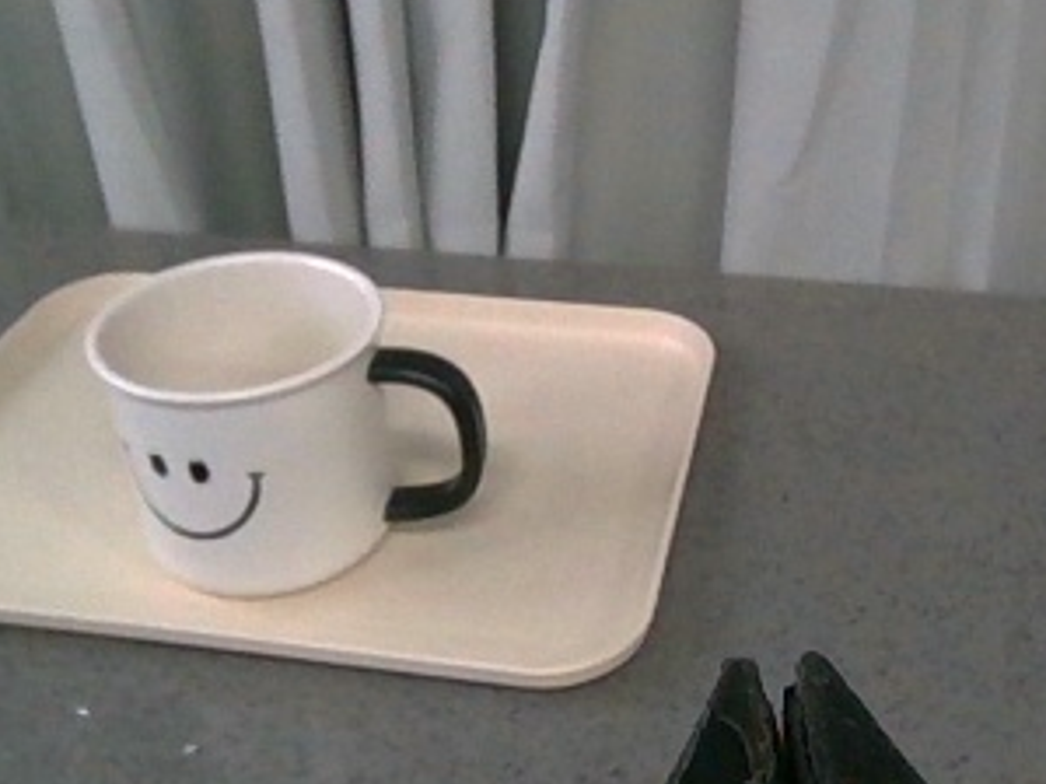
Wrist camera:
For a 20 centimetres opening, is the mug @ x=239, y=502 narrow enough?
yes
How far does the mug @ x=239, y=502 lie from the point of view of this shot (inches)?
17.3 inches
